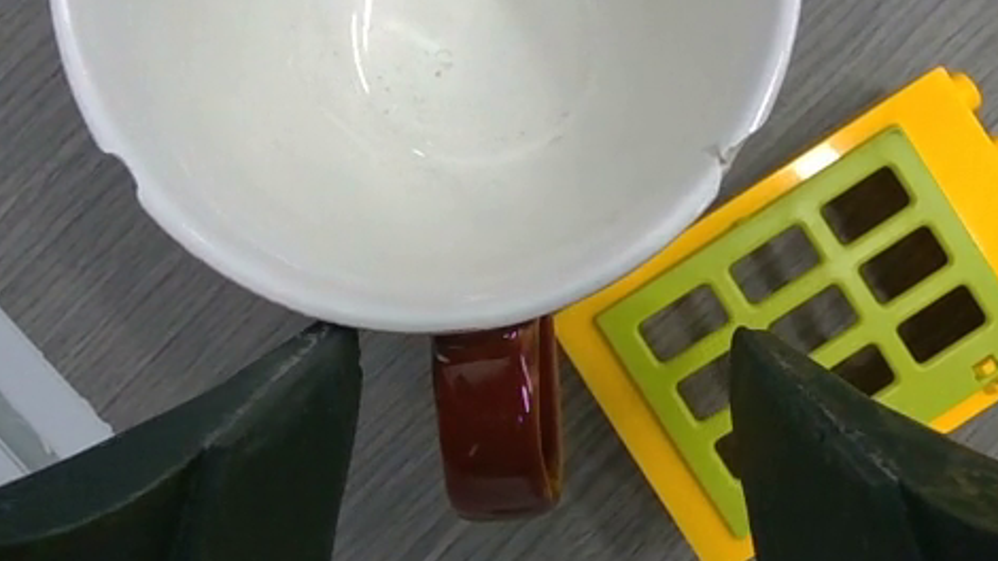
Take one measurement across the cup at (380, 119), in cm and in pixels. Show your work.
Actual size ≈ 9.7 cm
Edges: (85, 119), (763, 119)
Size in pixels = 763 - 85 = 678 px
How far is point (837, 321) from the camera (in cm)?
19.0
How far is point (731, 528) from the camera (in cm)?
18.8
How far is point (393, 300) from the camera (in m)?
0.13
